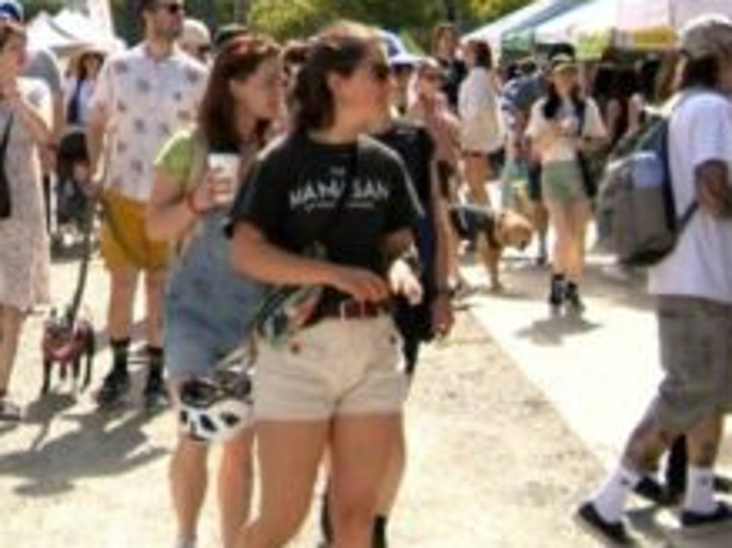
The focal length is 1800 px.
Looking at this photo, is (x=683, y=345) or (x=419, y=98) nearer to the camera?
(x=683, y=345)

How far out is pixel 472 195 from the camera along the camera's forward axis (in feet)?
50.3

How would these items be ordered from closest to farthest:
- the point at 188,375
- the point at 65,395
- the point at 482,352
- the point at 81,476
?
the point at 188,375 < the point at 81,476 < the point at 65,395 < the point at 482,352

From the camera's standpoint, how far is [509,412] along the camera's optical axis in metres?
8.90

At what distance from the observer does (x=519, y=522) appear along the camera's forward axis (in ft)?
22.3

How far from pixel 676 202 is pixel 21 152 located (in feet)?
12.0

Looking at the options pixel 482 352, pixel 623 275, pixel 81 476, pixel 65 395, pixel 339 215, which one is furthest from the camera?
pixel 623 275

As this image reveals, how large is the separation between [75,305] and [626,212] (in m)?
3.69

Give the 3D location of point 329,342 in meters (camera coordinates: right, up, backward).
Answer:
(-0.09, -0.17, -4.60)

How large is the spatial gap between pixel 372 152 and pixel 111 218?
4.10 m

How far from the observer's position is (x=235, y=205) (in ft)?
15.4

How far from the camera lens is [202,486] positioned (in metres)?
5.58

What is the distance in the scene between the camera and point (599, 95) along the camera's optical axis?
1533 centimetres

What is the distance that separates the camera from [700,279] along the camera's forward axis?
6.23m

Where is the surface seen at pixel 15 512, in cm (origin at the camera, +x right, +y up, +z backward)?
(-132, -91, -673)

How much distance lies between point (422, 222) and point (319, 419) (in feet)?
2.08

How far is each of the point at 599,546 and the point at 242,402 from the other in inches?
70.8

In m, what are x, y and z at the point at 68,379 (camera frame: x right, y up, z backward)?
(-1.56, -0.56, -9.38)

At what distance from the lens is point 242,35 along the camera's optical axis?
18.1 feet

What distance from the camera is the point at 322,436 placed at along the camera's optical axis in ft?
15.4

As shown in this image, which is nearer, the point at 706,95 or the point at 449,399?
the point at 706,95

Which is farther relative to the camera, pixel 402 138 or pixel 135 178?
pixel 135 178

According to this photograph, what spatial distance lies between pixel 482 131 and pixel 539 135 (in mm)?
2715
